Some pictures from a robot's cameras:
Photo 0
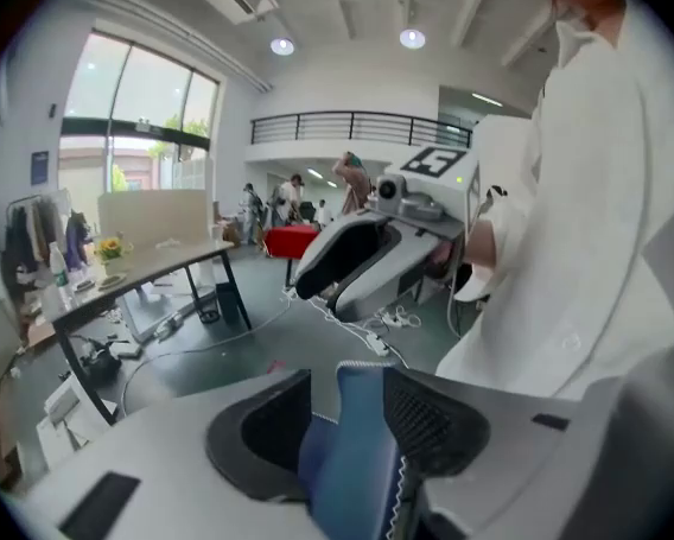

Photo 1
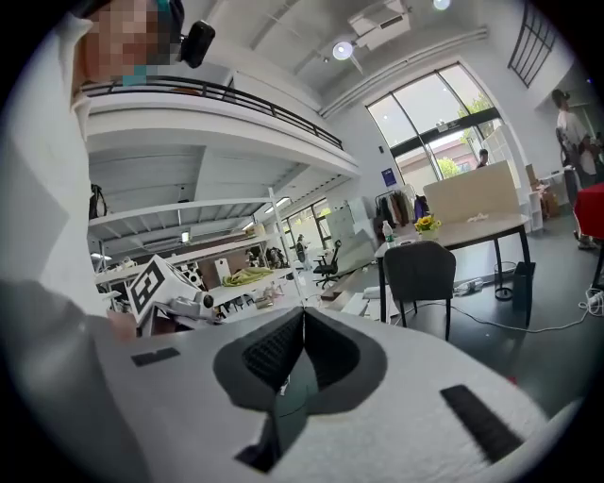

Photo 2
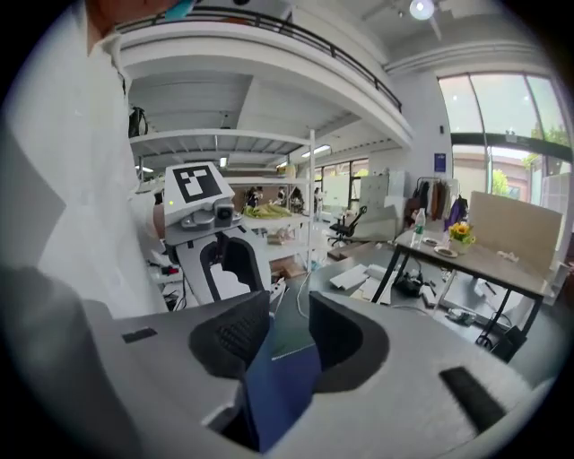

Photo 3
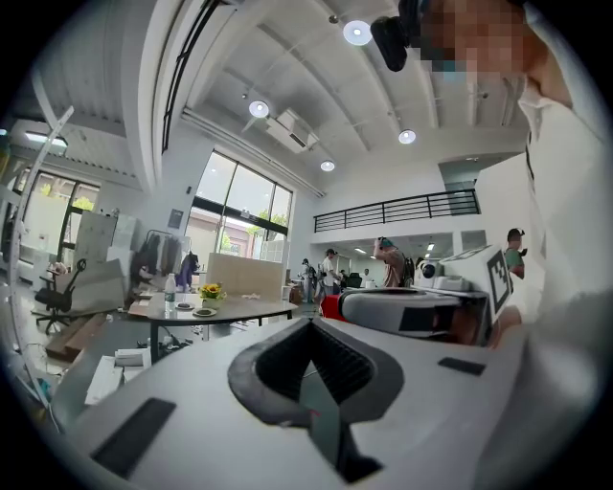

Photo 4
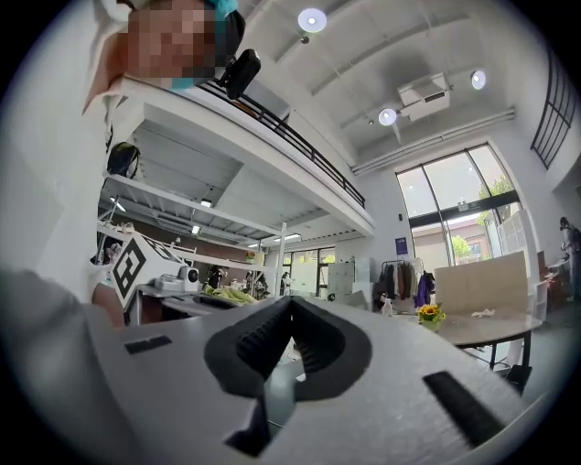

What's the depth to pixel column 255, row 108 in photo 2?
6.4 ft
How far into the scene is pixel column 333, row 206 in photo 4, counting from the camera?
8.3 ft
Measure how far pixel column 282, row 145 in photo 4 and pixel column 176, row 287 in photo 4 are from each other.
6.5 ft
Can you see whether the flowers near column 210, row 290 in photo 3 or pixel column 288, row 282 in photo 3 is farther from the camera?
pixel column 288, row 282 in photo 3
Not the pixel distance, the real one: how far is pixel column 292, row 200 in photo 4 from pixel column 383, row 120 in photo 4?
11.1 ft
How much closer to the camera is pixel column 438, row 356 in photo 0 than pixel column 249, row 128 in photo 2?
4.7 ft
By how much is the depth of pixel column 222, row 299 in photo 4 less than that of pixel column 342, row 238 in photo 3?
16.9 ft
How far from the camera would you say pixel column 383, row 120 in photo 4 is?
8.6 ft
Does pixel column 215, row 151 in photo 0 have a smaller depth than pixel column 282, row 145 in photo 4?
nope
